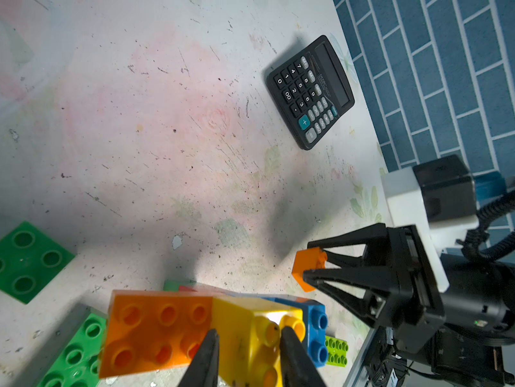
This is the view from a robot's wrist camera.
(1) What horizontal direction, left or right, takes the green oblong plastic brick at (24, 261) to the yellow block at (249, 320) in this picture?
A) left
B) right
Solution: B)
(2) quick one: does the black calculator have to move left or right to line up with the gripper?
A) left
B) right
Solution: A)
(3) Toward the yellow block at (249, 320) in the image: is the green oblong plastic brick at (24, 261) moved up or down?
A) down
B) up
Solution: A)
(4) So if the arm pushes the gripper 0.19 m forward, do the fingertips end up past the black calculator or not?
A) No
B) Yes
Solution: A)
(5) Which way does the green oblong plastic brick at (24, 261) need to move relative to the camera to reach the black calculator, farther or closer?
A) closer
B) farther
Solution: B)
